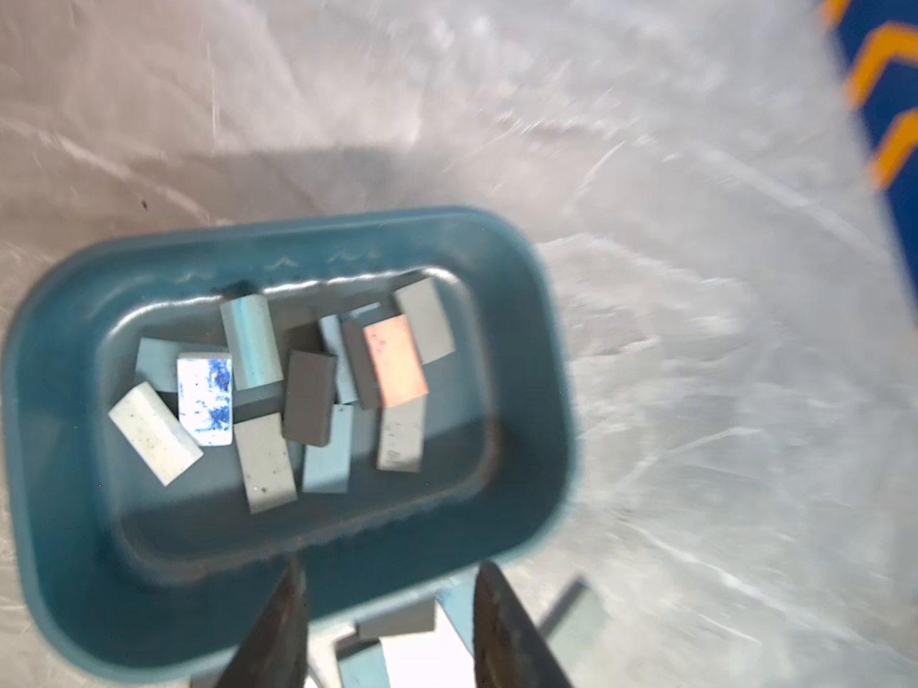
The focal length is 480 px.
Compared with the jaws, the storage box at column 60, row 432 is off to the left.
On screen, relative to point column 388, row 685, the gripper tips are higher.
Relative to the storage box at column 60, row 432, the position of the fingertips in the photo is lower.
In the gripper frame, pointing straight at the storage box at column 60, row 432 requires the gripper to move down.
